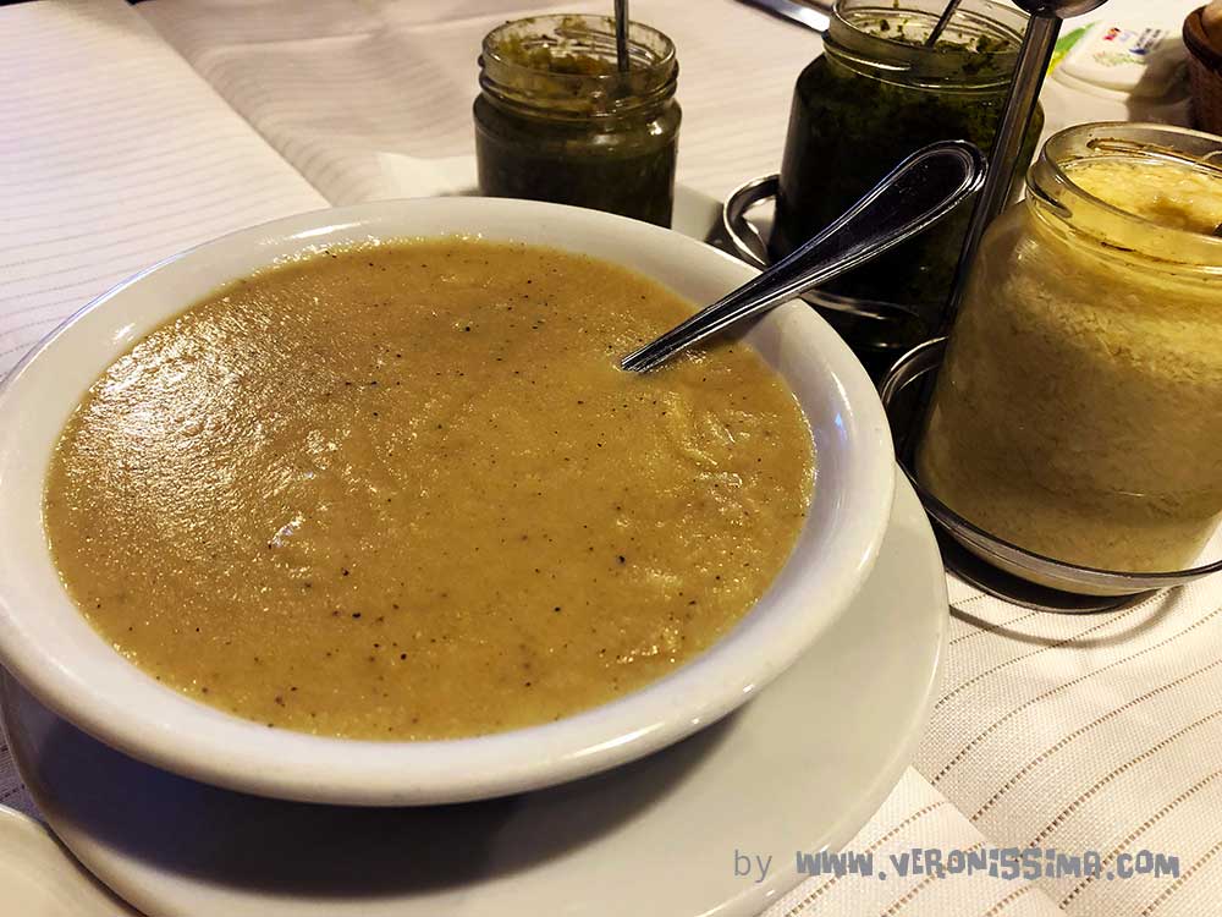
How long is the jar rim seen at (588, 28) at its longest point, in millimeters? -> 59
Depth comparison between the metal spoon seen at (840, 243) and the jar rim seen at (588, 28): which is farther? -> jar rim
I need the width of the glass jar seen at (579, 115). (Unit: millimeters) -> 66
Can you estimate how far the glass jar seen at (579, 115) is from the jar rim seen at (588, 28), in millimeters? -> 61
